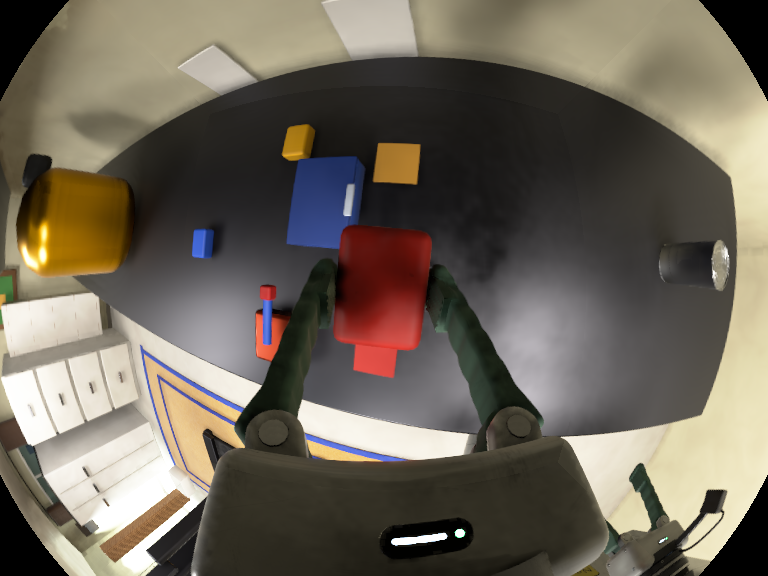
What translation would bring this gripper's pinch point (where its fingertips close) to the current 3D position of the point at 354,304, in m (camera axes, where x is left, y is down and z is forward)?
(0.017, 0.013, -0.015)

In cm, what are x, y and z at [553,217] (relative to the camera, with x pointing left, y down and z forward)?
(-34.1, -14.2, 42.6)

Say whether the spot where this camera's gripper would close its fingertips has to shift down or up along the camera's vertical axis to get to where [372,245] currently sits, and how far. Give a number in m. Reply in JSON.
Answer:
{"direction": "up", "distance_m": 0.024}

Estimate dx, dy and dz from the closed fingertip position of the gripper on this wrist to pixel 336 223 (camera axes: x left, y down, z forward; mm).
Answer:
(86, -116, 280)

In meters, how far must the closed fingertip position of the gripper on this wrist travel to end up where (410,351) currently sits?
0.365

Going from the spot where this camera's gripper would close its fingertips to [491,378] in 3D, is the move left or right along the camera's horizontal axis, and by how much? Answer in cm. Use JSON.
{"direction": "right", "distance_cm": 4.4}

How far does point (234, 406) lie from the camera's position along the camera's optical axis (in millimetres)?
1849

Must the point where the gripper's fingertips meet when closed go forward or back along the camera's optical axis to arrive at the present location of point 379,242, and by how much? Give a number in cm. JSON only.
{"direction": "back", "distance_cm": 2.0}

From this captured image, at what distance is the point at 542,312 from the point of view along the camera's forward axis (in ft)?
1.471

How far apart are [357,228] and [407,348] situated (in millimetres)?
84

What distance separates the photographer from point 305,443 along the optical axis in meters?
0.061

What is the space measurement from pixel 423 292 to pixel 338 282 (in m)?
0.055

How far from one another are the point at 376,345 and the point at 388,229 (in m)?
0.075

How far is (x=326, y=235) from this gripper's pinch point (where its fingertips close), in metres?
0.319

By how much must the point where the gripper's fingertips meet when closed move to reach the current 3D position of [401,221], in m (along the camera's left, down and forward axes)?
(-0.036, -0.128, 0.316)

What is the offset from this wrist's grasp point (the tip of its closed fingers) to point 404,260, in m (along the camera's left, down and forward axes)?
(-0.014, -0.014, -0.020)

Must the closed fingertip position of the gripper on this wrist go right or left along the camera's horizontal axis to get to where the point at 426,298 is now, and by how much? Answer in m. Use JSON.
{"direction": "right", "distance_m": 0.031}

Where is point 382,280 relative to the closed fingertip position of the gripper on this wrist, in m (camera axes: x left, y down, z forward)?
(-0.001, -0.002, -0.018)

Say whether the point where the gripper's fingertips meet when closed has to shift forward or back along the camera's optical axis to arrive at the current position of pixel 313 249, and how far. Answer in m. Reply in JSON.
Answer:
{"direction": "forward", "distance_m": 0.360}

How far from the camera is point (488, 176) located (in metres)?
0.447
